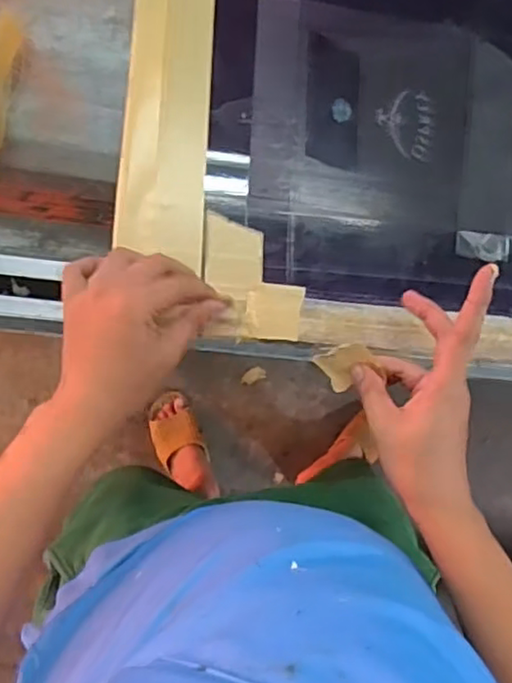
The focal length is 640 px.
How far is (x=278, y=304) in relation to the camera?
1.749ft

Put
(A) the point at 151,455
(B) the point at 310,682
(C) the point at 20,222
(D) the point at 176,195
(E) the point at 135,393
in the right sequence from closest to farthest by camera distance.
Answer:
(B) the point at 310,682
(E) the point at 135,393
(D) the point at 176,195
(C) the point at 20,222
(A) the point at 151,455

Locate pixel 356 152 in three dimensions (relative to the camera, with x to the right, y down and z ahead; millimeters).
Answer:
(87, -159, 559)

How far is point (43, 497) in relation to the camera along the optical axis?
1.328 feet

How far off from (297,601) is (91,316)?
24.1 cm

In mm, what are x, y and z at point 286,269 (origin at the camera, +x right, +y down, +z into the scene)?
(26, -58, 538)

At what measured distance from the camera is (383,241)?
0.547 m

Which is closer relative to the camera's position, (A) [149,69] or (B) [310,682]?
(B) [310,682]

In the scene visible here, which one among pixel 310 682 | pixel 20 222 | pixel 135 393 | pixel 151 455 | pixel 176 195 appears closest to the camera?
pixel 310 682

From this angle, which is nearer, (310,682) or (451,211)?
(310,682)

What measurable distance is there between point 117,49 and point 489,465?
4.318 ft

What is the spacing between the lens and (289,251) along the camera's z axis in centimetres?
53.9

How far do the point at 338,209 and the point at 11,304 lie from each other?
0.962ft

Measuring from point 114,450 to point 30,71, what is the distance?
87.6 centimetres

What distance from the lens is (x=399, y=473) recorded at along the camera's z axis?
437 millimetres

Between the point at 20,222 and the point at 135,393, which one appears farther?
the point at 20,222

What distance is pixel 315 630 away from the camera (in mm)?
298

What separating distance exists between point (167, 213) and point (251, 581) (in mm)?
310

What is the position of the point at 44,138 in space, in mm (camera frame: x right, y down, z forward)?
(-181, -172, 586)

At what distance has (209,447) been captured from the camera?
4.327ft

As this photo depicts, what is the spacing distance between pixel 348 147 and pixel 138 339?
0.255 meters

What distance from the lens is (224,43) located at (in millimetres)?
554

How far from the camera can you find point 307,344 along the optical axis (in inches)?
21.10
